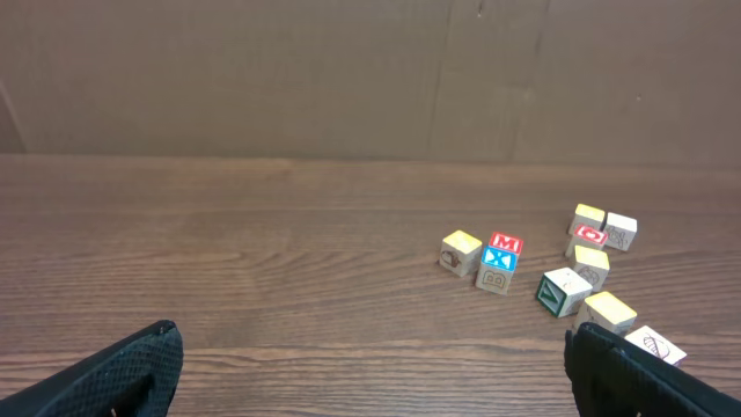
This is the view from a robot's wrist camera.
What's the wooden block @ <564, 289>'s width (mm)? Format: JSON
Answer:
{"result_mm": 39}
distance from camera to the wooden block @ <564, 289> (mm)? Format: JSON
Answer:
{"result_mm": 325}
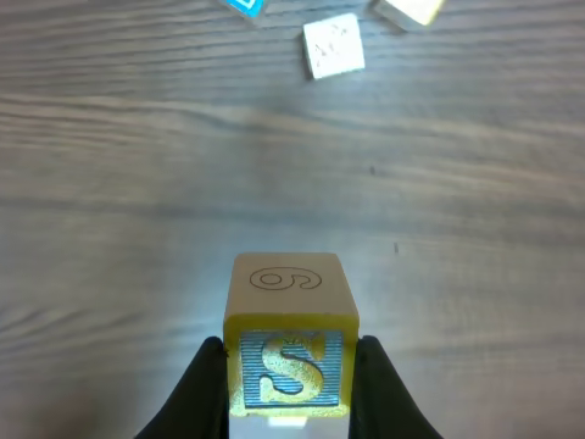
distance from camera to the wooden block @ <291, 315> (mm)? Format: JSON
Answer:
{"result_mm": 83}
